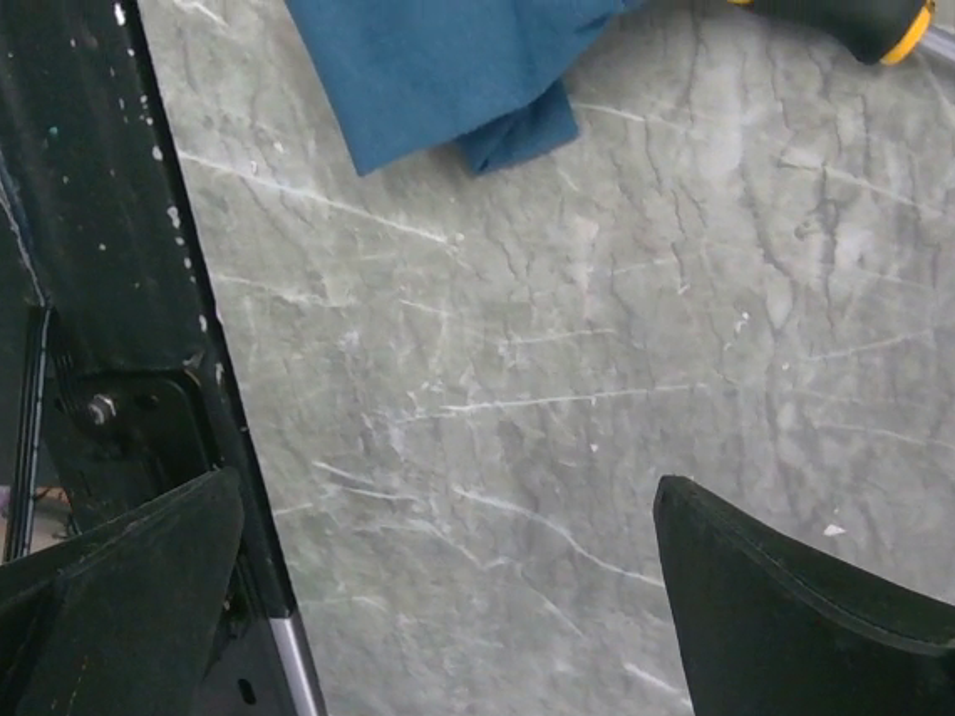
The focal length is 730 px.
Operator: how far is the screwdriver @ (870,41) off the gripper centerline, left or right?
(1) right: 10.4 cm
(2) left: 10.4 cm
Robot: 1
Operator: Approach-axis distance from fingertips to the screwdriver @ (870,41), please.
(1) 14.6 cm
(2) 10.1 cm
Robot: 2
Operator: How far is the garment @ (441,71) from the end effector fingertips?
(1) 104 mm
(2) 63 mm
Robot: 1
